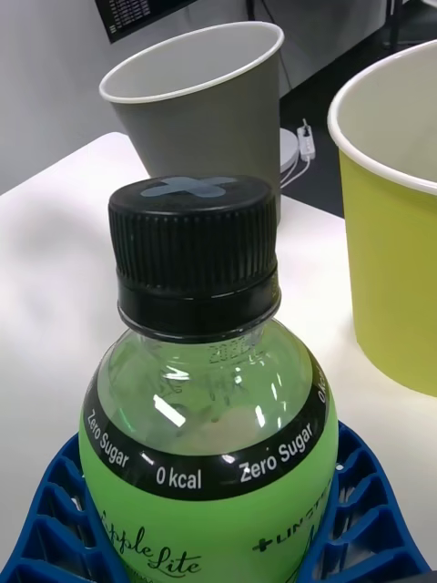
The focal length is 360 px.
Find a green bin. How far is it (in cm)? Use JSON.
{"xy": [401, 255], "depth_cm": 21.4}
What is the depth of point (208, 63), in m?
0.476
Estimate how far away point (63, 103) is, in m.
1.576
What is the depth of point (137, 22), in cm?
127.6
